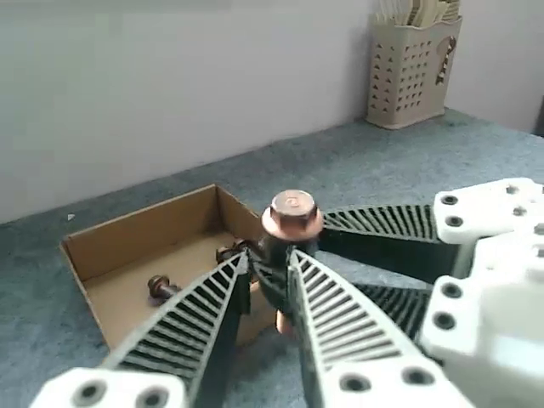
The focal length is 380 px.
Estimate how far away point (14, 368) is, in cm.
27.3
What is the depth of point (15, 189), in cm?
42.7
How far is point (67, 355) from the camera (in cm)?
28.2
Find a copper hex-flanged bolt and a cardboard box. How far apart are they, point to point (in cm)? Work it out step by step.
Copper hex-flanged bolt: at (293, 218), depth ≈ 12.5 cm
Cardboard box: at (171, 238), depth ≈ 38.6 cm
Gap across the image ≈ 11.3 cm
Depth gap = 38.6 − 12.5 = 26.1 cm
Distance = √(gap across the image² + depth gap²) = √(11.3² + 26.1²) = 28.4 cm
